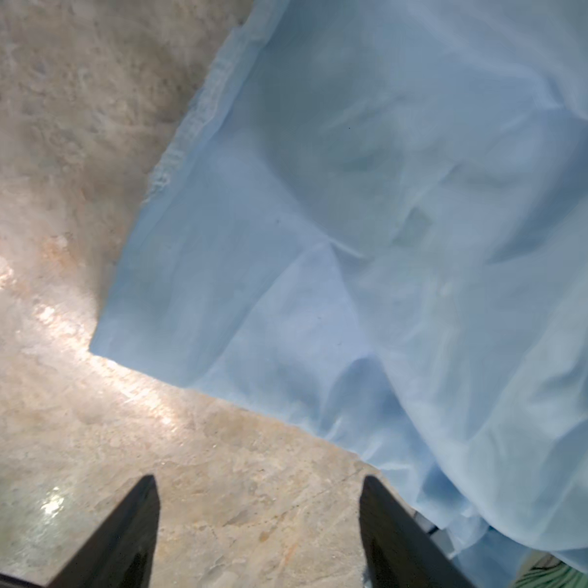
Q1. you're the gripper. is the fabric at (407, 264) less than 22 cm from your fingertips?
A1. Yes.

